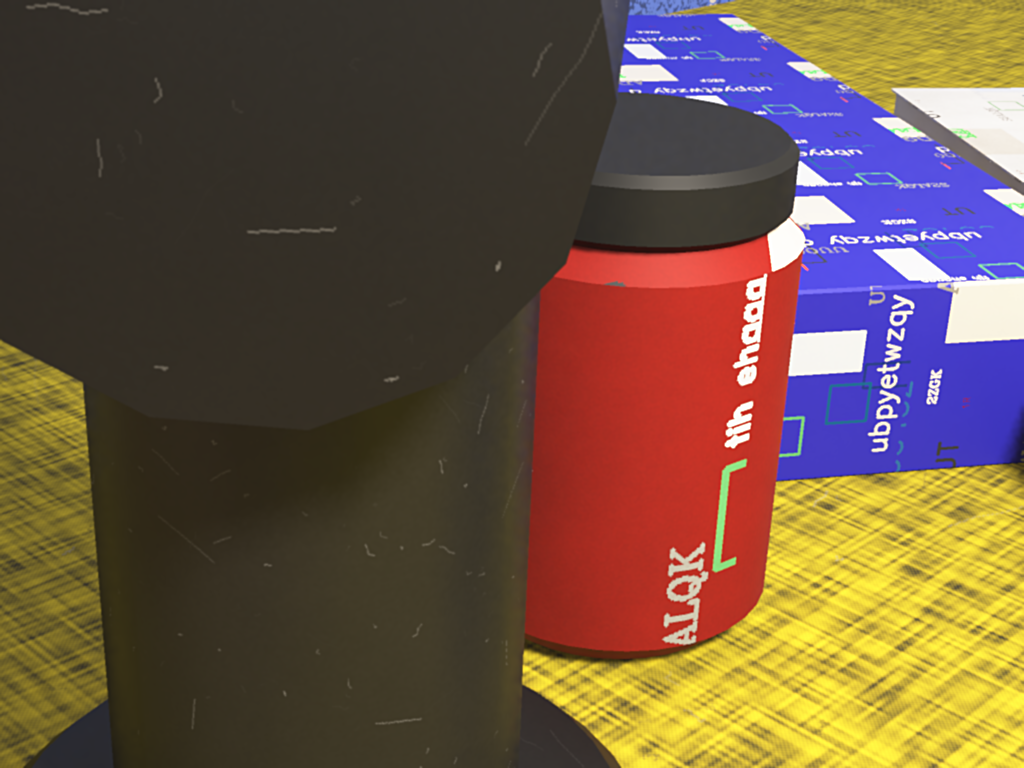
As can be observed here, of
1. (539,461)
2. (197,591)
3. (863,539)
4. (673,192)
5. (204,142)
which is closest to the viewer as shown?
(204,142)

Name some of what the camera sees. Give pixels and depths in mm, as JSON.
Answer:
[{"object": "jar", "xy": [664, 383], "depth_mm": 311}]

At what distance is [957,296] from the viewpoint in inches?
16.03

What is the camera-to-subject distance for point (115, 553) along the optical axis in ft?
0.674

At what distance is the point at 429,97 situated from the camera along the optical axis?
155 mm

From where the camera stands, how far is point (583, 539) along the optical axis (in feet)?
1.069

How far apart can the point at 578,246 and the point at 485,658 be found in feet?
0.375

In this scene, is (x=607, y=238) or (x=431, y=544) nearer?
(x=431, y=544)

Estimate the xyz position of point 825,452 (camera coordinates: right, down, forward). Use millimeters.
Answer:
(80, 18, 418)

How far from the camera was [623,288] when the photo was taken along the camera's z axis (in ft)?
0.993

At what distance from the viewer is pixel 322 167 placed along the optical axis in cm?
15.8

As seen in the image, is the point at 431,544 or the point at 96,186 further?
the point at 431,544

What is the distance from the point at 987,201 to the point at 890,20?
1.688 feet

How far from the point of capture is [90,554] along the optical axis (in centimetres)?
37.4

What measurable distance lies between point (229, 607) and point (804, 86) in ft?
1.416

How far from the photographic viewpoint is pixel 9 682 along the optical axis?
32.8 centimetres

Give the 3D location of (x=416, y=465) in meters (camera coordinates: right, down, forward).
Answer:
(-0.011, 0.010, 0.191)

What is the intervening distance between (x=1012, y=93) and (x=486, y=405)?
0.586 meters
